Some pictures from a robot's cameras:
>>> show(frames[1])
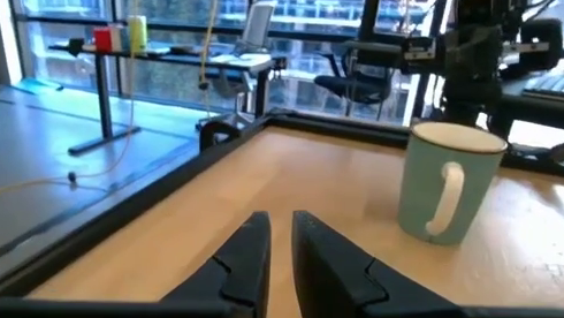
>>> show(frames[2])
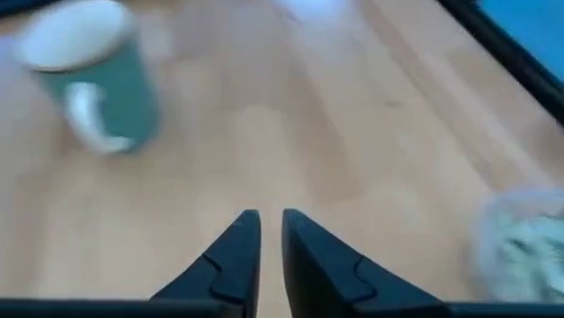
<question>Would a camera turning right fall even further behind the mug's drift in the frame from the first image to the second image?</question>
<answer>yes</answer>
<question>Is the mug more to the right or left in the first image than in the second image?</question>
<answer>right</answer>
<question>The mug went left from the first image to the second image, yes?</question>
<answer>yes</answer>
